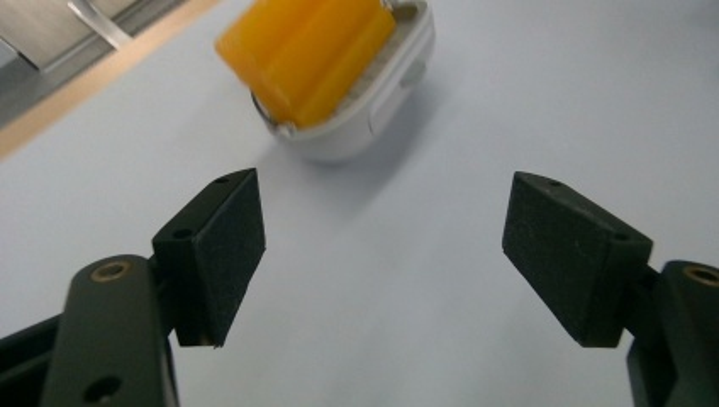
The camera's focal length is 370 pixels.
Distance between point column 160, row 78 and point column 633, row 131 please
Report lengths in m.
0.364 m
What is the depth value of point column 512, row 334 in m?
0.198 m
What depth would a depth sensor at the camera report for point column 607, row 27 in m?
0.286 m
What is the Euclidean distance between point column 512, row 334 and point column 607, row 27 in m?
0.253 m
Estimate depth: point column 160, row 78. Report lengths in m.
0.311 m
